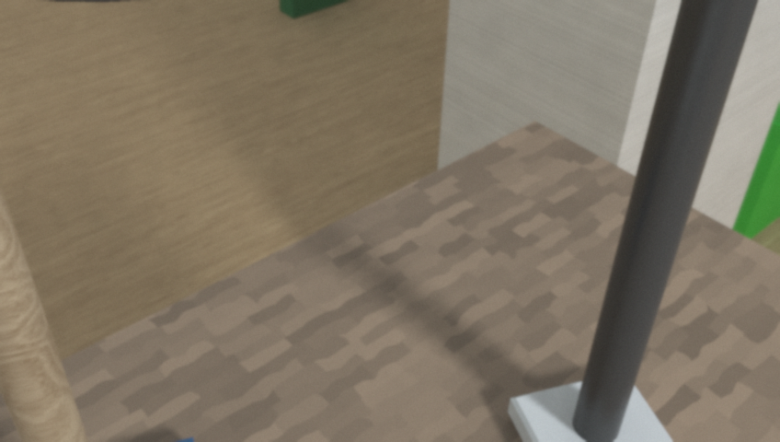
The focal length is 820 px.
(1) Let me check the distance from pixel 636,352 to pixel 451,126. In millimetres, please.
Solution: Looks like 834 mm.
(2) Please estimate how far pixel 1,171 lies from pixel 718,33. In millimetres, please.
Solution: Straight line: 2207 mm.
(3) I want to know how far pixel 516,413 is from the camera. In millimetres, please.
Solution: Maybe 417 mm.
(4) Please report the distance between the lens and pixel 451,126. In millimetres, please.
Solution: 1169 mm, roughly.
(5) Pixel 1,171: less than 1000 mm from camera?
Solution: No
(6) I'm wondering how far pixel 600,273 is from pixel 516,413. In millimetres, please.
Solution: Roughly 137 mm in a straight line.
